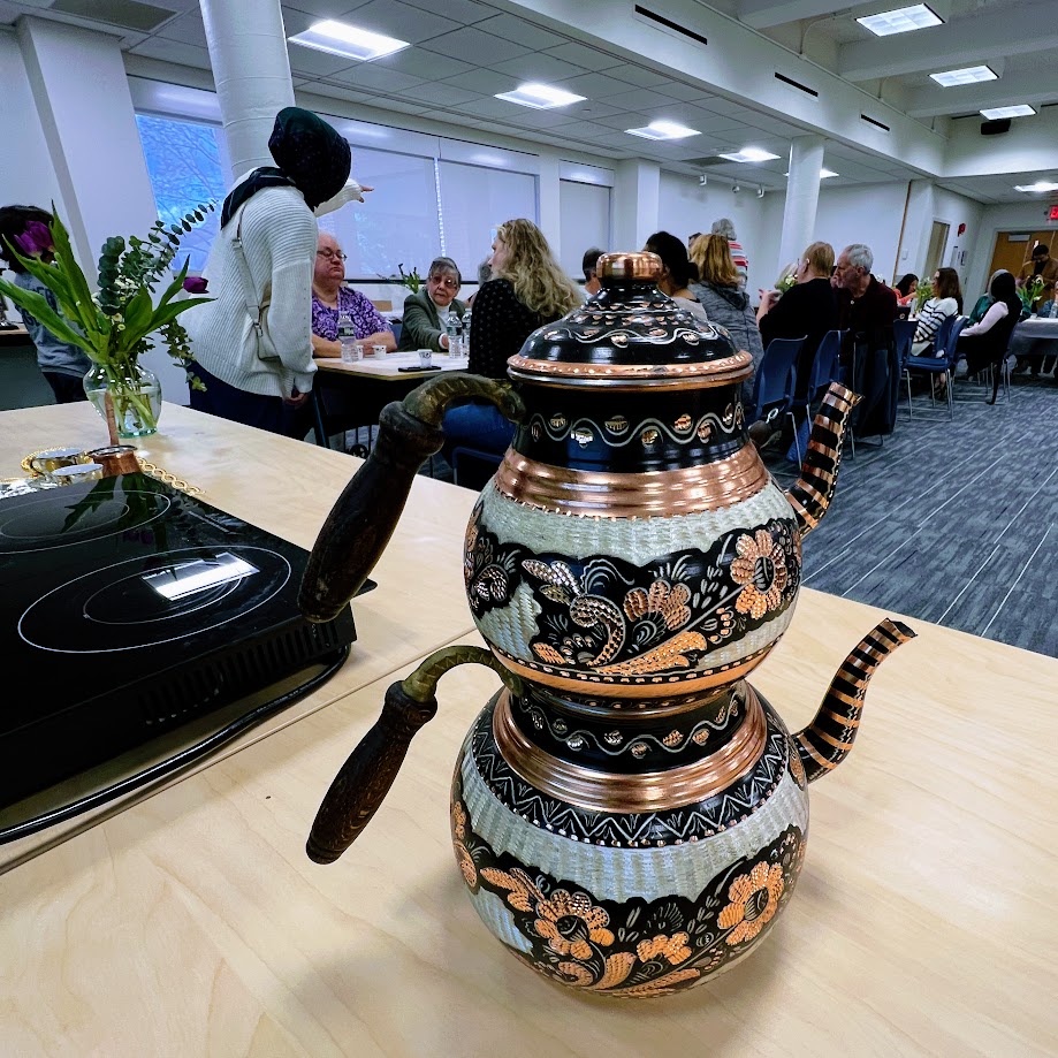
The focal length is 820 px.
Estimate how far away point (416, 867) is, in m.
0.486
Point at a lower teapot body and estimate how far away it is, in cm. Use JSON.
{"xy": [631, 840], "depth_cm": 36.6}
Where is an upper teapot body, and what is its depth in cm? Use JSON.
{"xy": [631, 505], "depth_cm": 34.8}
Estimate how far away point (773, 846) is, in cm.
38.2
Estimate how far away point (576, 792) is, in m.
0.375
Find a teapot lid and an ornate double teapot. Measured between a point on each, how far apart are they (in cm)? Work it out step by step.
Teapot lid: at (631, 339), depth ≈ 34.8 cm
Ornate double teapot: at (611, 645), depth ≈ 34.2 cm
Difference across the image ≈ 13.0 cm
Depth difference = 34.8 - 34.2 = 0.6 cm
Total distance = sqrt(difference across the image^2 + depth difference^2) = sqrt(13.0^2 + 0.6^2) = 13.0 cm
